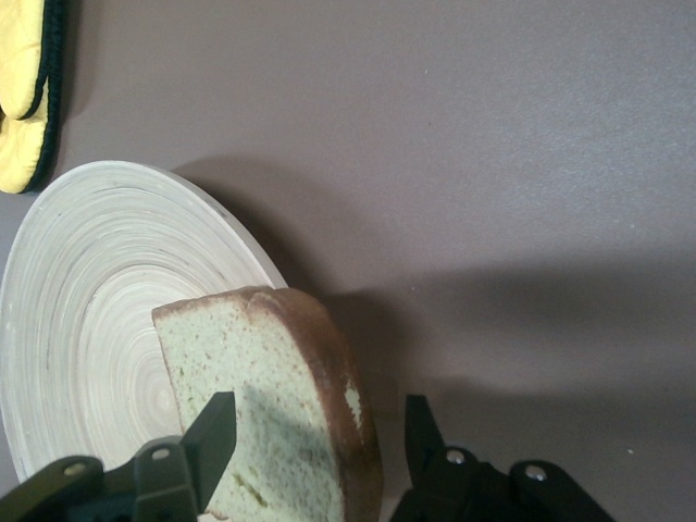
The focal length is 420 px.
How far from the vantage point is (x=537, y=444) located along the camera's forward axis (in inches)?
6.61

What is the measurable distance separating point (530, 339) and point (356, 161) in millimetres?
109

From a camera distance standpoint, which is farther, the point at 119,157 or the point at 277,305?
the point at 119,157

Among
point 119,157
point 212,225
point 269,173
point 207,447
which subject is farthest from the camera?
point 119,157

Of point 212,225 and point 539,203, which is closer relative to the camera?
point 539,203

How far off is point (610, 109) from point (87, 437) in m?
0.373

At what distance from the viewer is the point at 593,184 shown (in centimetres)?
15.2

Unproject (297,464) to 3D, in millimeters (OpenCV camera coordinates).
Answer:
(-19, 73, 152)

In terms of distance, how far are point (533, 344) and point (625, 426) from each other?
1.65 inches

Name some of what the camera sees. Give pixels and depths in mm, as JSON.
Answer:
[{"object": "plate", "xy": [88, 283], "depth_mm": 280}, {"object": "bread", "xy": [272, 390], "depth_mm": 155}]

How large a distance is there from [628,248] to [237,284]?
165 millimetres

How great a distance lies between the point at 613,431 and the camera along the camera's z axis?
0.155 m

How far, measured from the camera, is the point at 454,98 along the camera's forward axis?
0.174 meters

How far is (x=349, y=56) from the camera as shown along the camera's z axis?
0.640ft

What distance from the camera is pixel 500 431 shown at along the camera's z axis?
17.5 centimetres

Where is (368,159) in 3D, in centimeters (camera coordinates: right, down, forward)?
(0.8, -4.8, 19.5)

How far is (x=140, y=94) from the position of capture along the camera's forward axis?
0.881 ft

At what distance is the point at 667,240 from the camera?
0.468ft
